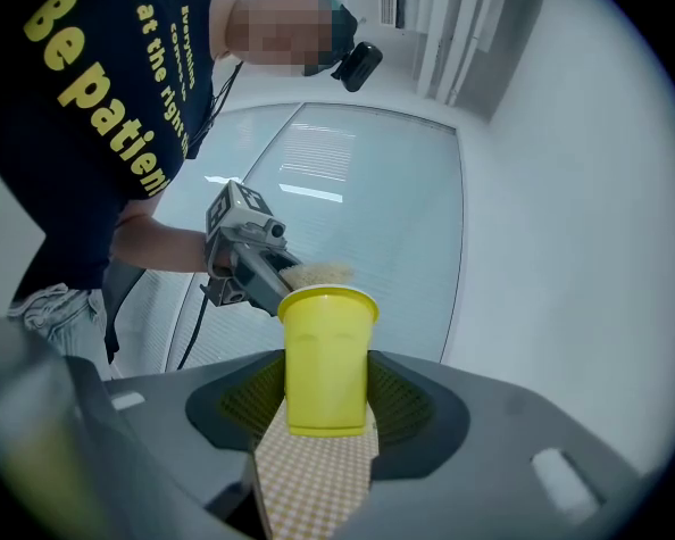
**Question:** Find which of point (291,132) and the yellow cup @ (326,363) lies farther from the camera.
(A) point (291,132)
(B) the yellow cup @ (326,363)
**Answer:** (A) point (291,132)

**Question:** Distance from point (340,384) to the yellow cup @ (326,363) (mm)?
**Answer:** 14 millimeters

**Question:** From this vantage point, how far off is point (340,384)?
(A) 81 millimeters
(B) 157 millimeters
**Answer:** (A) 81 millimeters

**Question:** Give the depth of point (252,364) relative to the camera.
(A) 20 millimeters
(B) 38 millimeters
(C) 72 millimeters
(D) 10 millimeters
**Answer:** (C) 72 millimeters

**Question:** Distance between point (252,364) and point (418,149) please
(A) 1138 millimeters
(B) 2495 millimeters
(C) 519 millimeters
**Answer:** (A) 1138 millimeters

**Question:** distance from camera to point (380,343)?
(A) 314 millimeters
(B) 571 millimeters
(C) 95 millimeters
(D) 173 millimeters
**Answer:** (B) 571 millimeters

